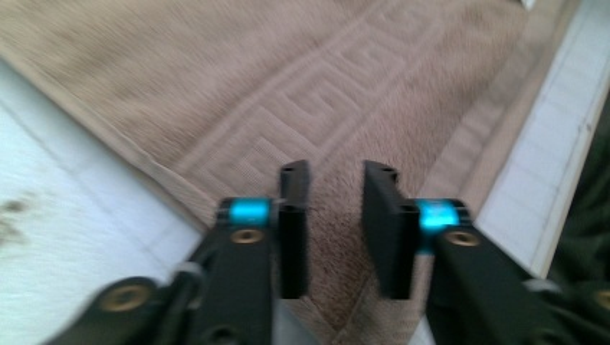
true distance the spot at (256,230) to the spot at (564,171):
163mm
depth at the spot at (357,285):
114mm
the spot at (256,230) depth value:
70mm
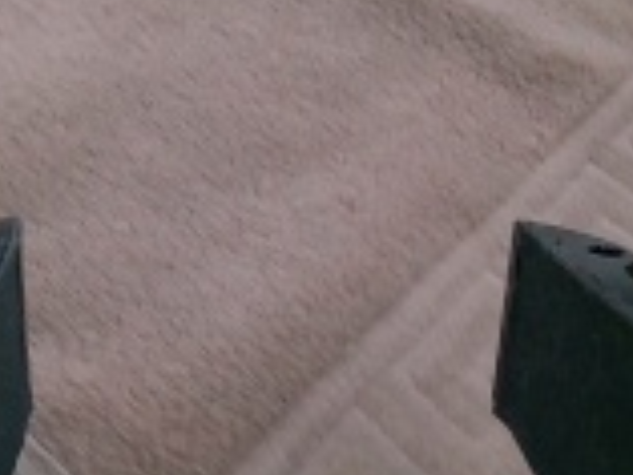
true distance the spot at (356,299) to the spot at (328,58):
72mm
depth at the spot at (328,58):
229mm
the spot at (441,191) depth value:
213mm
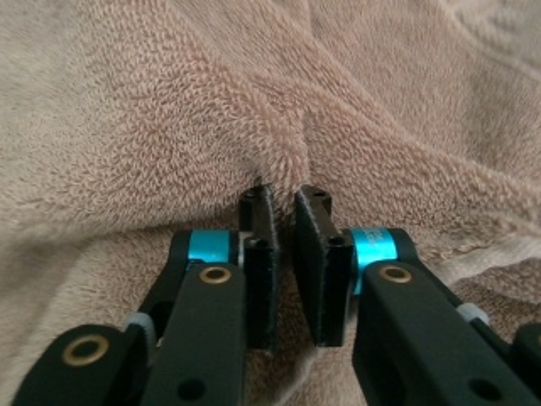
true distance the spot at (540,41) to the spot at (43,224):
197mm
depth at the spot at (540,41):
156mm
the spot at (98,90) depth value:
116mm
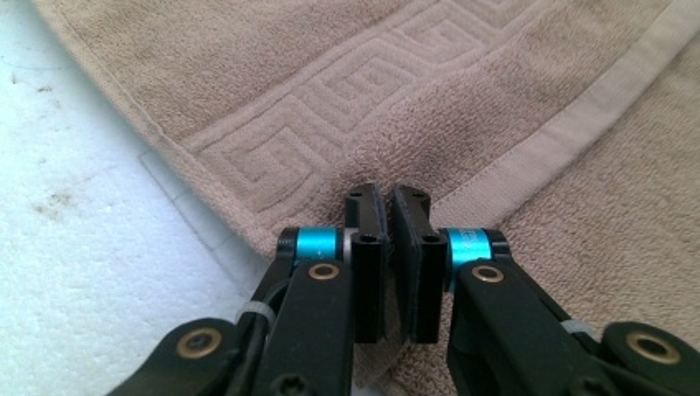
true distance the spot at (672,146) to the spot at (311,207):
148mm
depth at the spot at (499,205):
114mm
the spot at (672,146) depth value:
143mm
